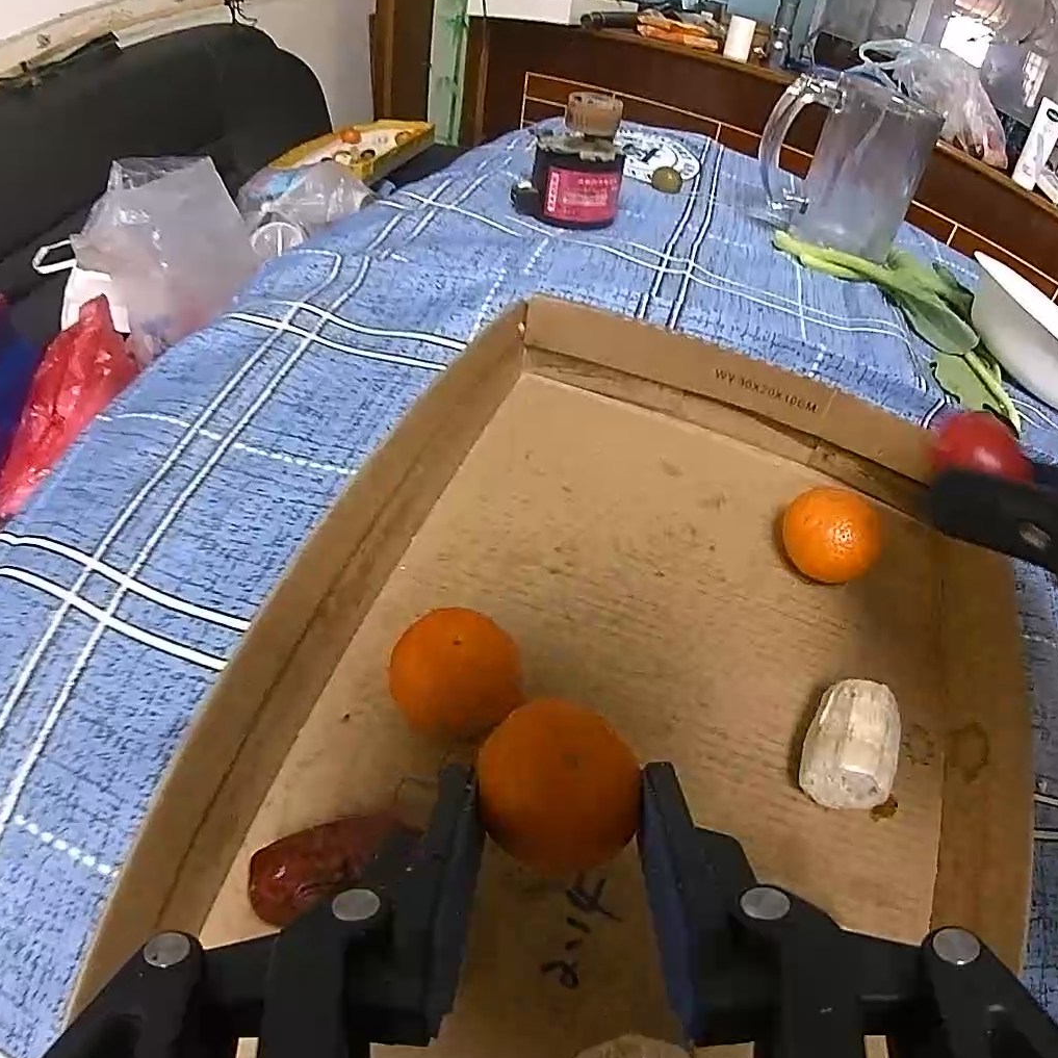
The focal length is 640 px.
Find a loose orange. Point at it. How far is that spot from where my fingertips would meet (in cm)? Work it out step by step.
Where the fingertips would meet: at (561, 780), depth: about 13.1 cm
Loose orange: at (454, 671), depth: about 15.2 cm
Ahead = object depth - fingertip depth = 15.2 - 13.1 = 2.1 cm
Right of the fingertips: about -2.6 cm
Down from the fingertips: about -2.1 cm
Straight-line distance = sqrt(ahead^2 + right^2 + down^2) = sqrt(2.1^2 + (-2.6)^2 + (-2.1)^2) = 3.9 cm
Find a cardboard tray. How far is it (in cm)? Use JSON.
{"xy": [316, 581], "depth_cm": 16.0}
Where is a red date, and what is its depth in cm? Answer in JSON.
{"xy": [316, 867], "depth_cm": 12.6}
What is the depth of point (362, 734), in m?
0.166
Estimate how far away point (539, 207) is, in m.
0.349
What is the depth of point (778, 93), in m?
0.674
